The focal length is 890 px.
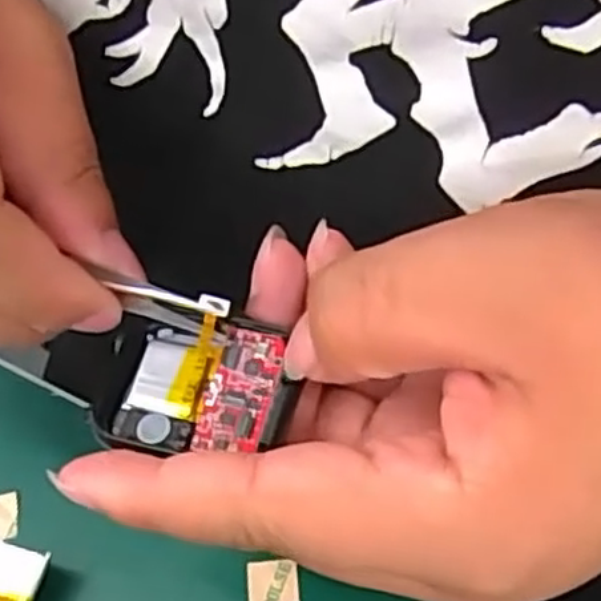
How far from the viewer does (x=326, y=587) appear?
0.271 m

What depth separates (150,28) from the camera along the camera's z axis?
0.239m

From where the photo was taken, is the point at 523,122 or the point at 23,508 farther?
the point at 23,508

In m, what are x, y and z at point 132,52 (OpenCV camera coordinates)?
(-0.046, -0.067, 0.244)

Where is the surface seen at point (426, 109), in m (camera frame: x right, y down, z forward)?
(0.030, -0.046, 0.217)

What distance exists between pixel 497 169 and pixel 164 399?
9.7 cm

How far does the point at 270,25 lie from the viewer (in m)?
0.219

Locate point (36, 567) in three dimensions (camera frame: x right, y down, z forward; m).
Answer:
(-0.078, 0.079, 0.262)

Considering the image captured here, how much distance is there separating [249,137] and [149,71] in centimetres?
3.2

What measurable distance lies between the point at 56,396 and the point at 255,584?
0.099 metres

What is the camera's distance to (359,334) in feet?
0.533

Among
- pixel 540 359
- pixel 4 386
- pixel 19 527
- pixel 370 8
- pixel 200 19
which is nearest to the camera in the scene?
pixel 540 359

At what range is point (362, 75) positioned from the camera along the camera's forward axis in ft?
0.714

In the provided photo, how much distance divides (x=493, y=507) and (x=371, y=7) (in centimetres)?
11.3

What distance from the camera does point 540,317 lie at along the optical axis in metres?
0.152

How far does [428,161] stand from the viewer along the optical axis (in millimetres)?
226

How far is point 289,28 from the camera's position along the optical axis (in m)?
0.217

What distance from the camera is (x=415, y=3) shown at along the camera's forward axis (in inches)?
7.79

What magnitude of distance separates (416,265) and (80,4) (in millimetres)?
131

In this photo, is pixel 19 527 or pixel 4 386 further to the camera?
pixel 4 386

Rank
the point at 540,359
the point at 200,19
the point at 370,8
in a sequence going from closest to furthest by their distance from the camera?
the point at 540,359
the point at 370,8
the point at 200,19

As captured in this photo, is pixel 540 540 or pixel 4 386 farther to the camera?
pixel 4 386

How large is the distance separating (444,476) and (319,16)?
112 mm
